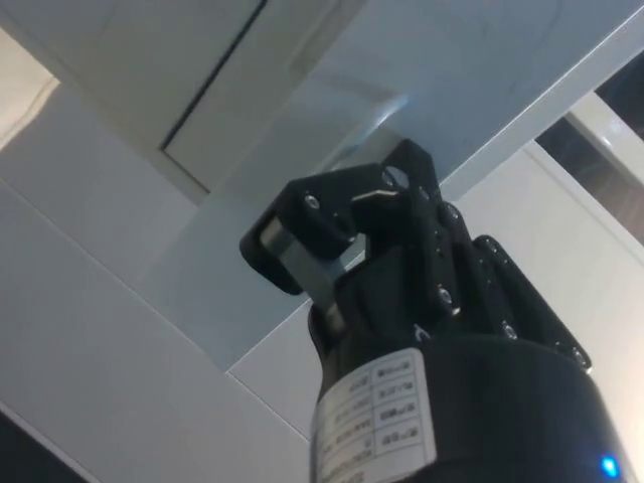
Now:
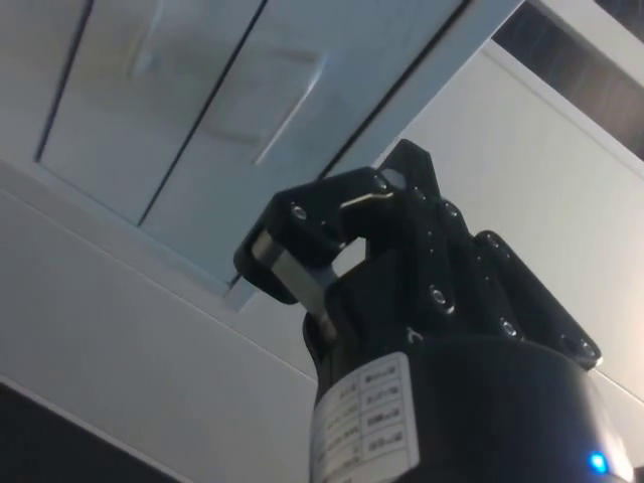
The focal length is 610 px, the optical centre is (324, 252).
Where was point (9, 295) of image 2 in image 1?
[29, 321]
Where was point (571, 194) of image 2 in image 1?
[594, 292]
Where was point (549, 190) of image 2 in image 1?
[574, 286]
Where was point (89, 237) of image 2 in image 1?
[120, 274]
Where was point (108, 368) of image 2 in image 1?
[112, 410]
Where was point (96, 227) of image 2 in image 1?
[128, 265]
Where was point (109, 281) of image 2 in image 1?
[131, 320]
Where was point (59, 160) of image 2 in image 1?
[183, 149]
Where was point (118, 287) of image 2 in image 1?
[138, 327]
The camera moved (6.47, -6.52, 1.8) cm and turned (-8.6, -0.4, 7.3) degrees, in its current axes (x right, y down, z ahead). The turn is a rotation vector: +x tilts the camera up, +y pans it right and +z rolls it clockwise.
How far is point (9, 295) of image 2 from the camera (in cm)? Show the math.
In image 1: (29, 321)
Lens distortion: small
Corrected for the turn = (29, 321) rotated by (8.6, 0.4, -7.3) degrees = (42, 265)
Disparity in x = 42 - 9 = 33 px
Pixels from centre = 42 - 324 = -282 px
Depth = (focal length * move right - pixels from centre * move ahead) / disparity = (610 * 6.47 - (-282) * 1.8) / 33 = (3946.7 - (-507.6)) / 33 = 4454.3 / 33 = 135.0 cm
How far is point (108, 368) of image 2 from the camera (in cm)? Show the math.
In image 1: (112, 410)
Lens distortion: small
Corrected for the turn = (112, 410) rotated by (8.6, 0.4, -7.3) degrees = (138, 340)
Disparity in x = 138 - 108 = 30 px
Pixels from centre = 138 - 324 = -186 px
Depth = (focal length * move right - pixels from centre * move ahead) / disparity = (610 * 6.47 - (-186) * 1.8) / 30 = (3946.7 - (-334.8)) / 30 = 4281.5 / 30 = 142.7 cm
